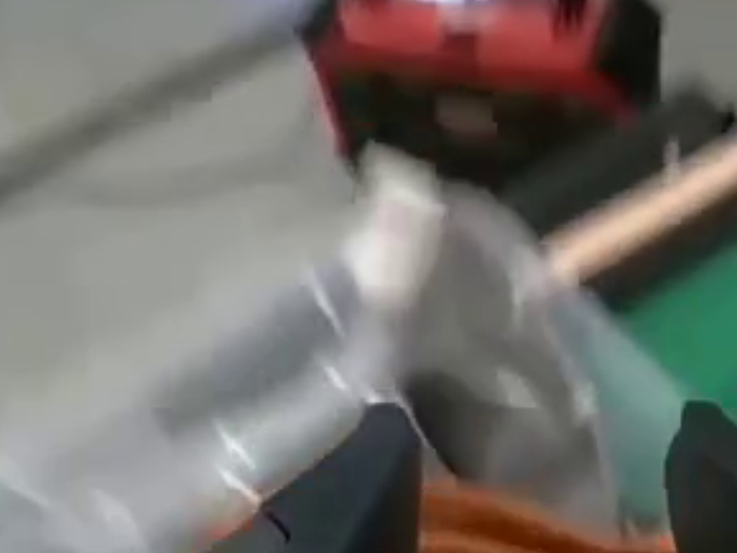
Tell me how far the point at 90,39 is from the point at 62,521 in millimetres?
1920

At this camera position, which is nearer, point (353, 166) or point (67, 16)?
point (353, 166)

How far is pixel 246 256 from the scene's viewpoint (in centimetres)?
152.0

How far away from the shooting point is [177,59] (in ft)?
6.092

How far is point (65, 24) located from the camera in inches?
78.89

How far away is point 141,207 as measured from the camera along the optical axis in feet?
5.363

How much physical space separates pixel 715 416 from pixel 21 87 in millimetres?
2017

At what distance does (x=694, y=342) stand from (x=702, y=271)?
3.8cm

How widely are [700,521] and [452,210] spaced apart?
133mm

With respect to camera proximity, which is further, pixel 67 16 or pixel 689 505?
pixel 67 16

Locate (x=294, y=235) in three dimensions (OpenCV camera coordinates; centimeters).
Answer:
(-12.8, -7.3, 152.5)

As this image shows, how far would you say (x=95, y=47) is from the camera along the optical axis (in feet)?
6.351

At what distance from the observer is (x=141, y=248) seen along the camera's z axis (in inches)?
62.10

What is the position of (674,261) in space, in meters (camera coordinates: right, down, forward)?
(0.141, -0.007, 0.367)

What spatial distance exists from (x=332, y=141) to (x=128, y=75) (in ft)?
1.727

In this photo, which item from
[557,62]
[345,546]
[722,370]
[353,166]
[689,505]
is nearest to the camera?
[345,546]

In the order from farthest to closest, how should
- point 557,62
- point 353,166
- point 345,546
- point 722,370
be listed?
point 353,166, point 557,62, point 722,370, point 345,546

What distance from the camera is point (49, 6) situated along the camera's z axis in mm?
2053

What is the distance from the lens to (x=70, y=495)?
0.209 meters

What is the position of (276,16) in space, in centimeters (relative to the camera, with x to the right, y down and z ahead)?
(-19.6, -57.4, 188.0)

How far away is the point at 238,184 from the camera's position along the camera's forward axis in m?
1.620

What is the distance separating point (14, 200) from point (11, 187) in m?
0.036

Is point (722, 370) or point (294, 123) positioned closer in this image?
point (722, 370)
